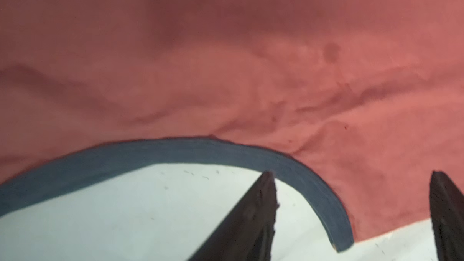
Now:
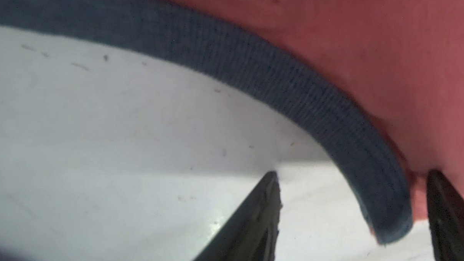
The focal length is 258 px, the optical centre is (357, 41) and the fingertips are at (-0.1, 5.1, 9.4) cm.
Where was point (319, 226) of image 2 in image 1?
[307, 259]
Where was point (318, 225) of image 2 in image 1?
[307, 259]
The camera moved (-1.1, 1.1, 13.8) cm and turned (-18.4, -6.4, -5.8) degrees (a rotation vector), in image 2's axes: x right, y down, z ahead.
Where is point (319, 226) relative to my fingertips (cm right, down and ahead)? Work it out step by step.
In image 1: (307, 259)
Lens distortion: small, but non-square pixels can throw off triangulation
Depth by eye: about 11.5 cm
Right of the camera: about -1.7 cm
Down from the camera: about 7.7 cm
Offset = (right, down, depth) - fingertips = (-1.7, 7.7, 11.5) - (-0.1, 5.1, 9.4) = (-1.6, 2.6, 2.1) cm
Between the fingers? no
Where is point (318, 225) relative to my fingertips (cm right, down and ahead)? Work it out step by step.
In image 1: (307, 259)
Lens distortion: small, but non-square pixels can throw off triangulation
Depth by eye: about 11.5 cm
Right of the camera: about -1.7 cm
Down from the camera: about 7.7 cm
Offset = (right, down, depth) - fingertips = (-1.7, 7.7, 11.5) - (-0.1, 5.1, 9.4) = (-1.6, 2.6, 2.1) cm
Between the fingers? no
